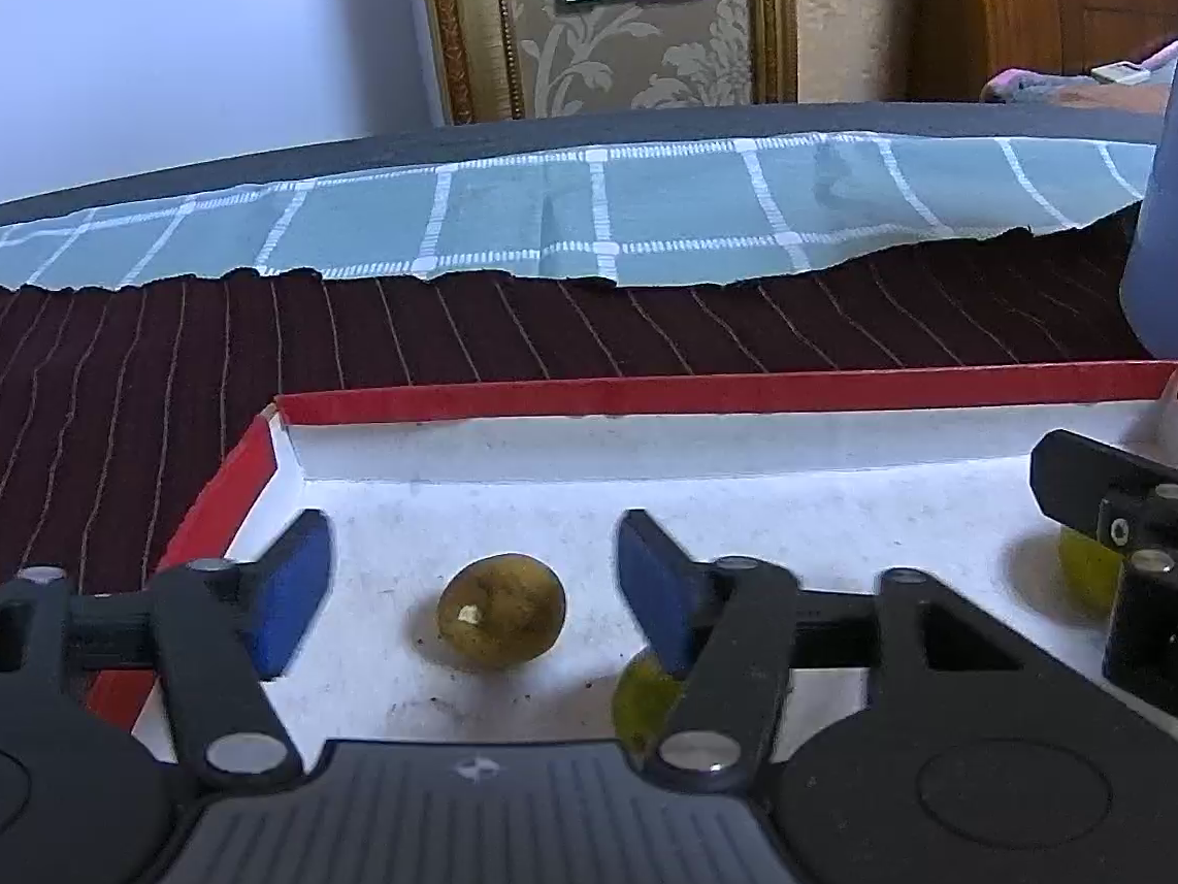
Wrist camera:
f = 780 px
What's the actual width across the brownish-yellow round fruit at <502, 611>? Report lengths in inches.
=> Roughly 1.2 inches.
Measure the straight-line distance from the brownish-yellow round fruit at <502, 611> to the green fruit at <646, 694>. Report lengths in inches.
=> Roughly 1.7 inches.
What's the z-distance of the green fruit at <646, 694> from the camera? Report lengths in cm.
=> Roughly 14.0 centimeters.
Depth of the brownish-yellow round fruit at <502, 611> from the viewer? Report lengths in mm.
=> Roughly 174 millimeters.
